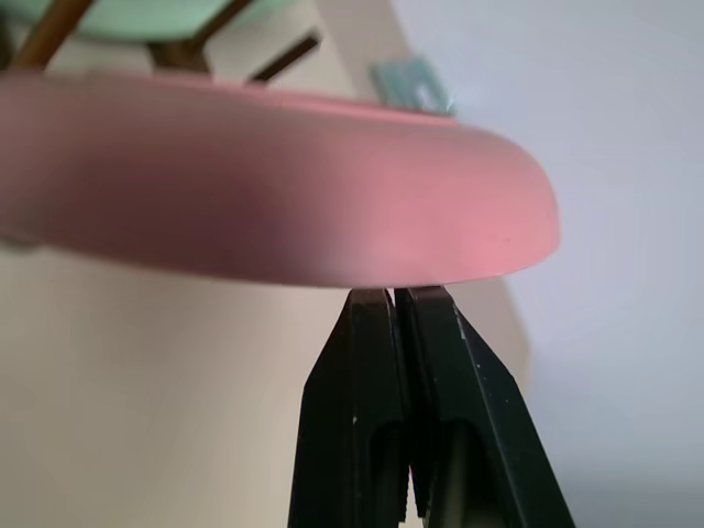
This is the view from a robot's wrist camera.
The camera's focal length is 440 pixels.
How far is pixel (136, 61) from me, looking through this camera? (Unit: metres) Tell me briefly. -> 0.236m from the camera.
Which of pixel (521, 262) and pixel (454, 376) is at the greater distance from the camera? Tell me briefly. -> I'd go with pixel (521, 262).
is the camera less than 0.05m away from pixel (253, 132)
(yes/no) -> No
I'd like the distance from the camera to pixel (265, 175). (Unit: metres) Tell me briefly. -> Approximately 0.071m.
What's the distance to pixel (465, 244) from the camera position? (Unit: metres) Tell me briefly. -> That's 0.077m.
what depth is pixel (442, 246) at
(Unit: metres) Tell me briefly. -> The camera is 0.074m from pixel (442, 246).
